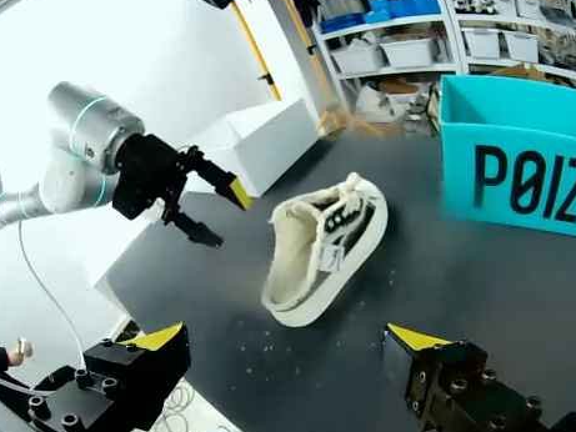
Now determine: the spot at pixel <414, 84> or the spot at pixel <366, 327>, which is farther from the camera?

The spot at pixel <414, 84>

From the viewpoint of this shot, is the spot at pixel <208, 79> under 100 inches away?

Yes

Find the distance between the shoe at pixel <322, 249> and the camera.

Approx. 12.5 inches

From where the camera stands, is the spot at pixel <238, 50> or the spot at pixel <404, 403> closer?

The spot at pixel <404, 403>

